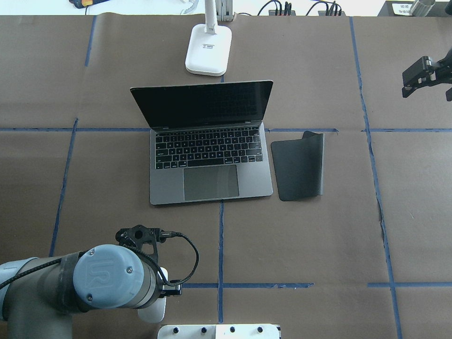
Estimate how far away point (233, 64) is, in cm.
97.6
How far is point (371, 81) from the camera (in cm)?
95.9
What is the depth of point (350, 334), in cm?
72.2
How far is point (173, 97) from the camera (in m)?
0.900
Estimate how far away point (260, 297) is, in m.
0.747
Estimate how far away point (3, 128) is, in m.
0.891
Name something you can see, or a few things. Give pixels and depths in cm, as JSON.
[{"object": "grey laptop", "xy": [220, 131], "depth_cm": 88.8}, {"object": "small metal cup", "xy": [421, 8], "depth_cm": 107.1}]
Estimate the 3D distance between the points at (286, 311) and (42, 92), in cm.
87.0
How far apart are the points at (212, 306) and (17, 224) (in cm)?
51.0
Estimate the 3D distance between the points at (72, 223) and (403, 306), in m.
0.798
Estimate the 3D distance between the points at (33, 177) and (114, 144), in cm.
21.7
